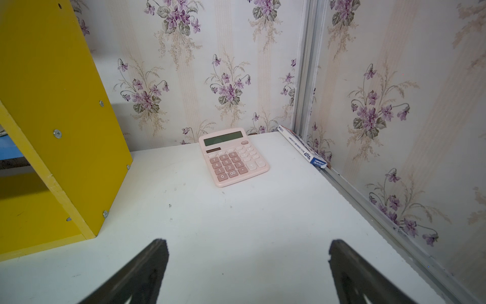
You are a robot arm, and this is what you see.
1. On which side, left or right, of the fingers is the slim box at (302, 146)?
right
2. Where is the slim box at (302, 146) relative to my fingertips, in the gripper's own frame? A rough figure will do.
right: 0.14 m; down: 0.09 m; forward: 0.32 m
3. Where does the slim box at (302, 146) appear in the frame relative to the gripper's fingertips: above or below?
above
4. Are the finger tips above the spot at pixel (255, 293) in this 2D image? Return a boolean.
true
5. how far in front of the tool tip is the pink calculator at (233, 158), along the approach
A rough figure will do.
0.26 m
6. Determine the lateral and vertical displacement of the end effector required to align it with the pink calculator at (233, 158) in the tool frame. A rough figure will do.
left: 0.03 m; down: 0.09 m
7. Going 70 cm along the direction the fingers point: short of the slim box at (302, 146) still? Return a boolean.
false
